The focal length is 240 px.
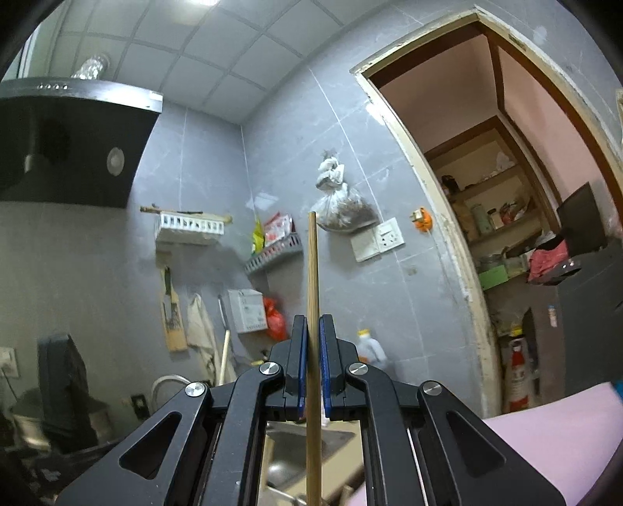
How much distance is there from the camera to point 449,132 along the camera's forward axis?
5.114 feet

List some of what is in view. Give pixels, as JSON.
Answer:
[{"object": "darker brown chopstick", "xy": [312, 280]}]

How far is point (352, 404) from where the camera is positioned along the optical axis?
66 millimetres

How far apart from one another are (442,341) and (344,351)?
2.096ft

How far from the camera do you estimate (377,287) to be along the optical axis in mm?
724

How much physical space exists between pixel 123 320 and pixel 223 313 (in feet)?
1.25

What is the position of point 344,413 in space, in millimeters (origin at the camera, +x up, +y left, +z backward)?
(-50, -11, -66)

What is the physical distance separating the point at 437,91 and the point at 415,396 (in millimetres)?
2111

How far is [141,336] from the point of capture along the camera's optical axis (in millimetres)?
589

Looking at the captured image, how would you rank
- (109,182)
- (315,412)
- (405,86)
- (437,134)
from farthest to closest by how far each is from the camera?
(437,134) → (405,86) → (109,182) → (315,412)

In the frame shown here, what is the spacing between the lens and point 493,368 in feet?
1.56

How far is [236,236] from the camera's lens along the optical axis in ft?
3.37

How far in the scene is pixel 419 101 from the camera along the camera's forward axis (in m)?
1.45

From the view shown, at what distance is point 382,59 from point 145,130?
36.90 inches

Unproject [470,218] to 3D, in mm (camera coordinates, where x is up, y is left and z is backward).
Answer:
(326, -1270, -1559)

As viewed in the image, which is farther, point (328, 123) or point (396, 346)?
point (328, 123)

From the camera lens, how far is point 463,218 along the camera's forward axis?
1593 millimetres

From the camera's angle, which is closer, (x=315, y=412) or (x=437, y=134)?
(x=315, y=412)
